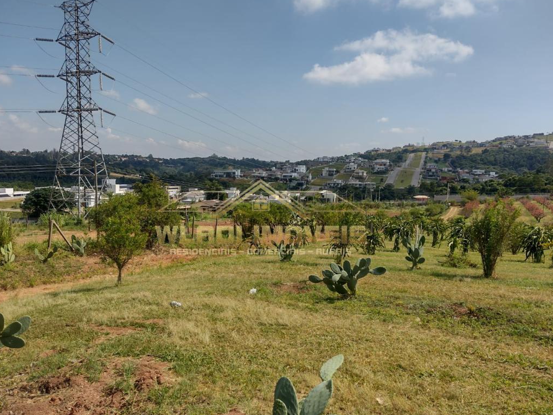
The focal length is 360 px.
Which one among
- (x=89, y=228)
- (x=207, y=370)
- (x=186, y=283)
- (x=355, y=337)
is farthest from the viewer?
(x=89, y=228)

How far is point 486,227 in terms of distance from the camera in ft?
38.7

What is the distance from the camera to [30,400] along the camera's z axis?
405 centimetres

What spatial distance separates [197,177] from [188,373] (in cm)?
7092

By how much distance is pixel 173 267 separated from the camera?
1515 centimetres

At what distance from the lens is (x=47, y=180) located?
70671 mm

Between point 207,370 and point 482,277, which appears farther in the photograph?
point 482,277

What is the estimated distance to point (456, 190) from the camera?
73.9 m

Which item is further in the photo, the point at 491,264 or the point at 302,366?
the point at 491,264

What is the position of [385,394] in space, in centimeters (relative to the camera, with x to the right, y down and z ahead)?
(133, 229, 432)

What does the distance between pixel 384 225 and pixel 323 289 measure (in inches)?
635

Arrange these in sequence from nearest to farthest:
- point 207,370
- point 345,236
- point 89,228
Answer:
1. point 207,370
2. point 345,236
3. point 89,228

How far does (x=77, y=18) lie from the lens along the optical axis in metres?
27.1

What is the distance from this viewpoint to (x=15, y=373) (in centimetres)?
471

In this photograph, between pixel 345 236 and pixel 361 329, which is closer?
pixel 361 329

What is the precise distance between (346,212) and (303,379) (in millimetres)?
20732

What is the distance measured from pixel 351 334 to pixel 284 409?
3.81 meters

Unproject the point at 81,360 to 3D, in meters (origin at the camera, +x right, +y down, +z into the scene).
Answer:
(-2.87, 2.26, 5.11)

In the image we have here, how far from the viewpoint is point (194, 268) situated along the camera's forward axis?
14654 mm

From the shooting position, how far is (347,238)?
17318 millimetres

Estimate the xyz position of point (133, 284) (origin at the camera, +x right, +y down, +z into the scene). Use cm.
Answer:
(-471, 256, 1158)

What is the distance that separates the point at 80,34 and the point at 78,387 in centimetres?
3032

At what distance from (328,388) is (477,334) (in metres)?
4.61
